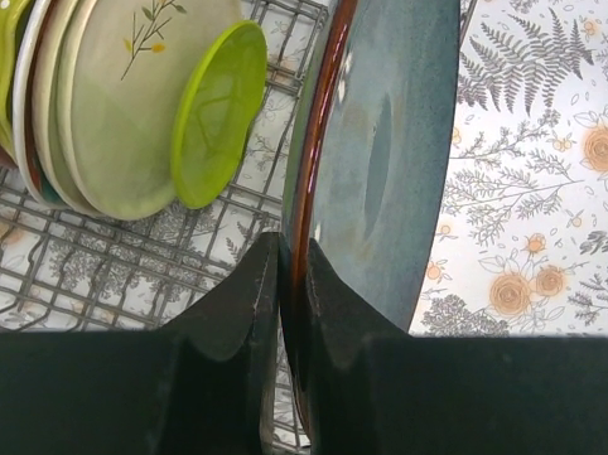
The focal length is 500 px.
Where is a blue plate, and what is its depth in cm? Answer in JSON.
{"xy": [371, 138], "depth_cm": 20.6}
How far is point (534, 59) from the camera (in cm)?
48.3
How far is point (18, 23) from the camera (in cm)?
26.2
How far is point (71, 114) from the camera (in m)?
0.27
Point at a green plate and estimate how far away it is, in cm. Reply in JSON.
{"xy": [222, 96], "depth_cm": 41.3}
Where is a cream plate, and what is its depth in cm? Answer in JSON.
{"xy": [158, 4], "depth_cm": 32.0}
